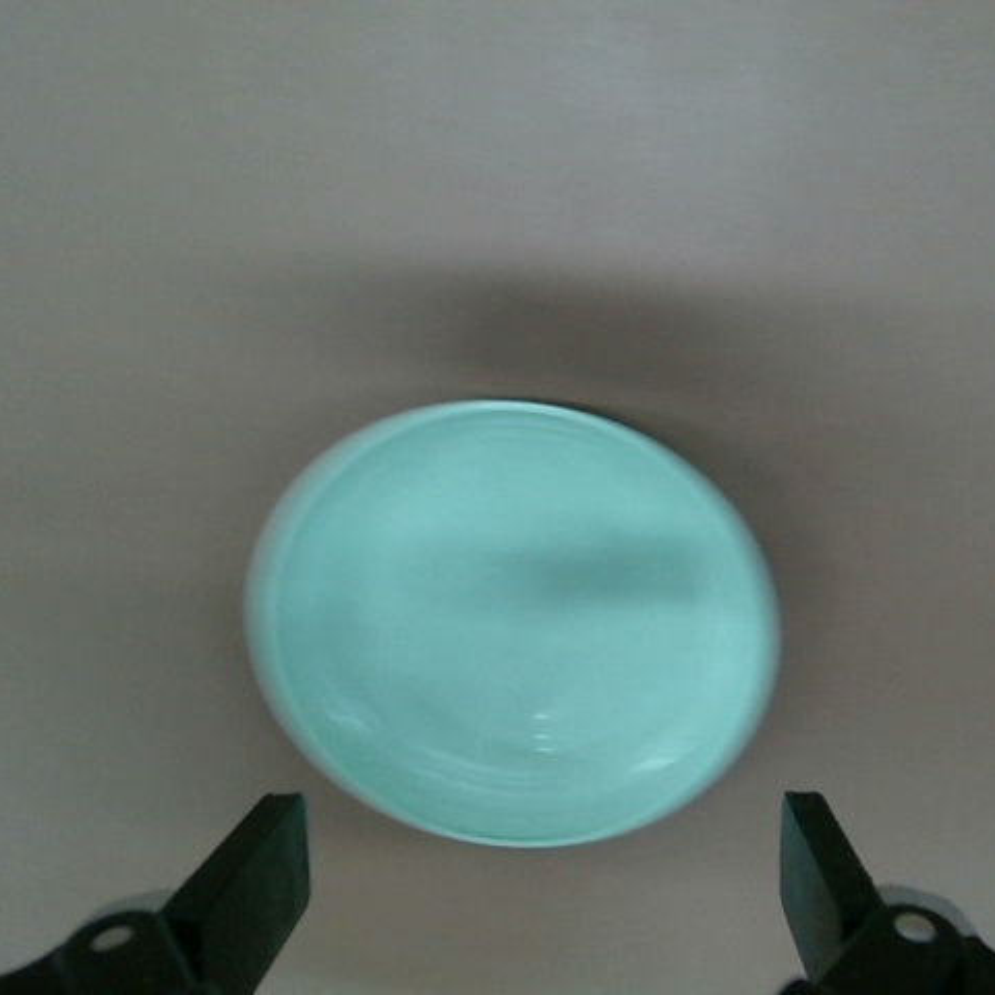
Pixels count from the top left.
(1) Is the gripper more to the left than the green plate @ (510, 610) is? Write 1 for yes and 0 for no.
Solution: 0
(2) Robot, how far forward along the gripper's axis is the green plate from your fingertips? A rough figure will do.
Solution: 17 cm
